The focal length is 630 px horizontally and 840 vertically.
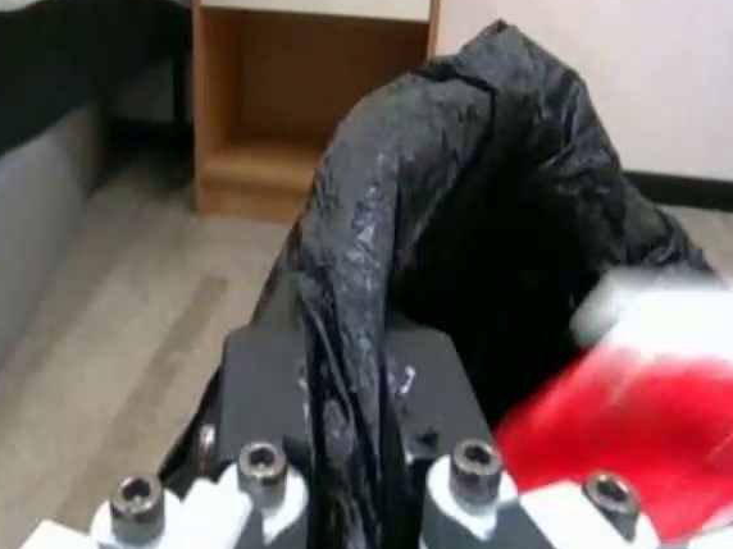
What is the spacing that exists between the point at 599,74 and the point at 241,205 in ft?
2.42

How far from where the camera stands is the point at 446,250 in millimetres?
176

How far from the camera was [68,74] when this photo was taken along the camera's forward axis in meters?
0.80

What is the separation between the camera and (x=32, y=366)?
0.70m

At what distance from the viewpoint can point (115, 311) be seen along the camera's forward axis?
2.713 ft

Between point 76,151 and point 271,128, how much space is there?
451 mm

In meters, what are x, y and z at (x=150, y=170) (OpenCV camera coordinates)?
(-0.456, -0.165, 1.283)

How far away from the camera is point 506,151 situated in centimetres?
18.6

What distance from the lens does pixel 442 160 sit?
158mm

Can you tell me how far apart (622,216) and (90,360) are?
2.198 ft

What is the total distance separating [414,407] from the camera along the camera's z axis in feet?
0.33

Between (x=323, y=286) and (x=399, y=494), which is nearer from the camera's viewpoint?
(x=399, y=494)

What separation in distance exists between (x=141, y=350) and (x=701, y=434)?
2.317 feet

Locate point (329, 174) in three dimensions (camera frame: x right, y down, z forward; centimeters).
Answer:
(-0.9, -1.7, 14.3)

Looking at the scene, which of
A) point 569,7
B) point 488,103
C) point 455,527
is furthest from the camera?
point 569,7

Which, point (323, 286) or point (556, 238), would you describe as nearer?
point (323, 286)

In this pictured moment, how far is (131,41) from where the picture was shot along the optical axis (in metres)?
1.00

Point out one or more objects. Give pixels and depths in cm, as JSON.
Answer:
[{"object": "red snack bag", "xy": [709, 425], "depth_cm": 15.4}, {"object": "crinkled black bag", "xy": [478, 155], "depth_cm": 17.3}]
